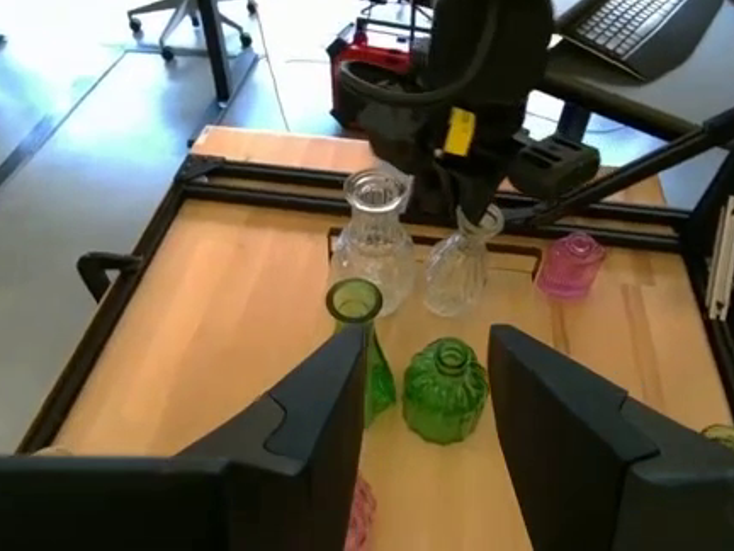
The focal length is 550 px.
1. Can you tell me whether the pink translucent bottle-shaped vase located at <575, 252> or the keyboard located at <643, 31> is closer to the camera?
pink translucent bottle-shaped vase
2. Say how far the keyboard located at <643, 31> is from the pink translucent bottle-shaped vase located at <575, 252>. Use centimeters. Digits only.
56.1
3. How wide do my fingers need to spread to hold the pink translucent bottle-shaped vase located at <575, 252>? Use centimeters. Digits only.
6.2
